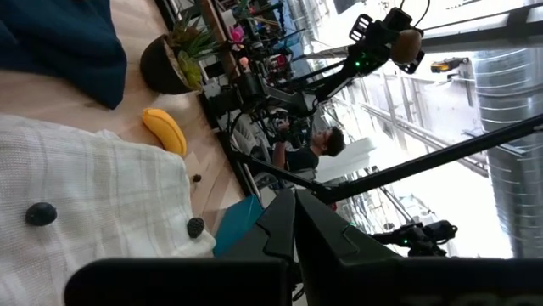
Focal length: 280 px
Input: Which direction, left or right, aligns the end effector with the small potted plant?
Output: left
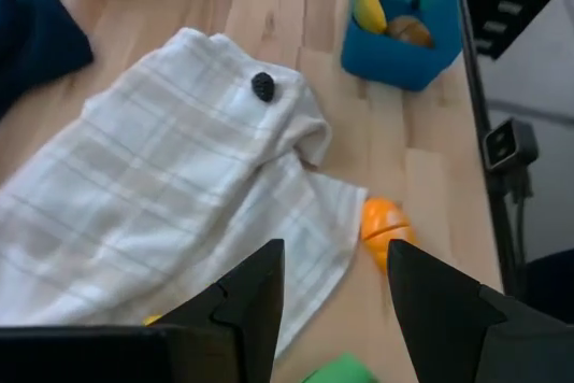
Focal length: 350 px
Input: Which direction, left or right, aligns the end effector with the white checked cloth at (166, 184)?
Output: left
